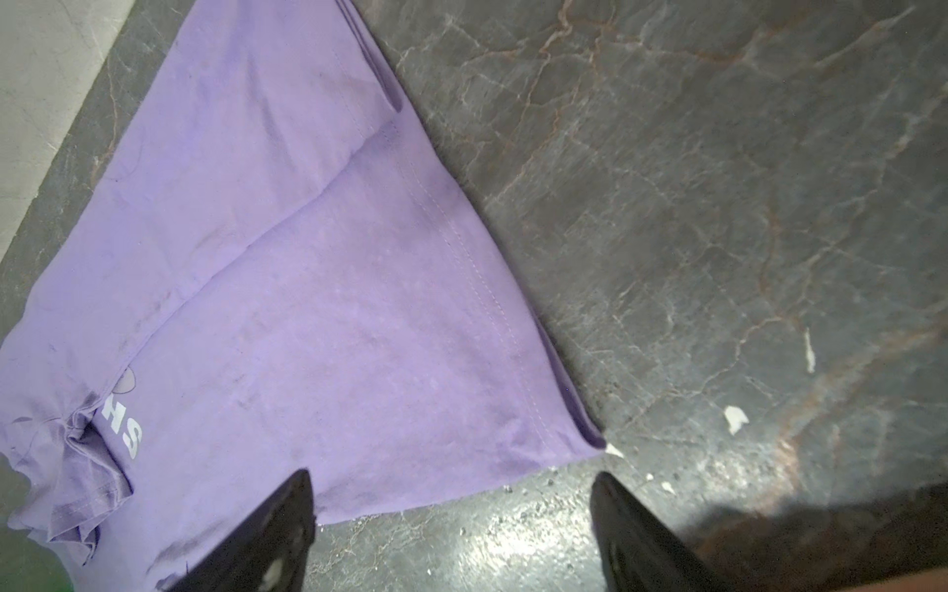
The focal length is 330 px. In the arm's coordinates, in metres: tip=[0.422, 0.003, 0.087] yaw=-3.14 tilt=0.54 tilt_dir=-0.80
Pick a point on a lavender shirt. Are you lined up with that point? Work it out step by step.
Lavender shirt: pixel (278, 313)
Where the gripper would land: (505, 396)
Error right in the image ≈ -0.149 m
Error up in the image ≈ 0.030 m
Image right, in the arm's axes = (cos(yaw), sin(yaw)) = (cos(-3.14), sin(-3.14)) = (-1.000, -0.002)
Image up, in the arm's axes = (-sin(yaw), cos(yaw)) = (0.002, -1.000)
Move = error right × image right + error up × image up = -0.149 × (-1.000, -0.002) + 0.030 × (0.002, -1.000) = (0.149, -0.030) m
Target = tip + move = (0.422, 0.003) + (0.149, -0.030) = (0.571, -0.027) m
Length of the move = √(0.149² + (-0.030)²) = 0.152 m
Lined up (within 0.02 m)? 0.152 ≥ 0.02, so no
